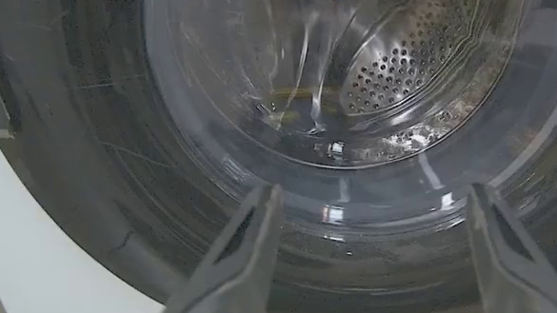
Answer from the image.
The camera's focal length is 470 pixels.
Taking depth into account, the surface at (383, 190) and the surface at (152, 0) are 22.3 centimeters apart.
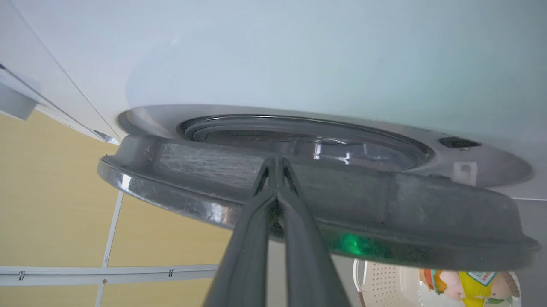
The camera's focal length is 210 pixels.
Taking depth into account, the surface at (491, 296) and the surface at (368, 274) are 24.5 centimeters apart.
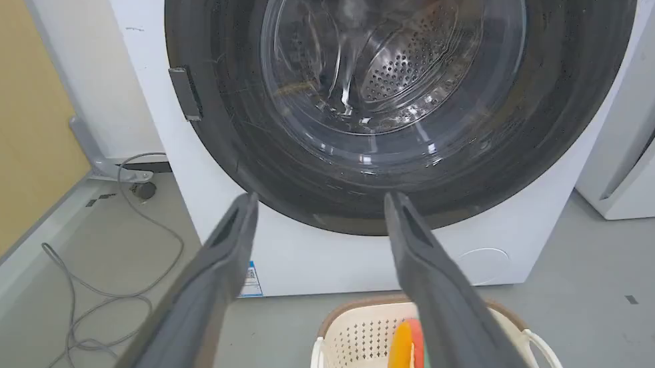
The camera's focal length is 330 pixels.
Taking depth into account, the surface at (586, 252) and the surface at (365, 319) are 57.9 centimeters apart.
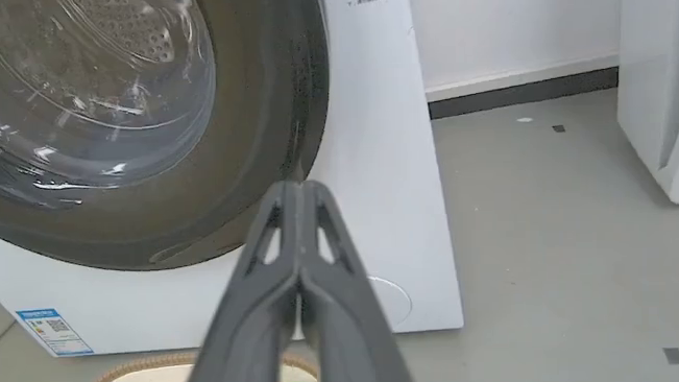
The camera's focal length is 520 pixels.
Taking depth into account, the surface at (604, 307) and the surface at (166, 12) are 59.8 centimeters apart.
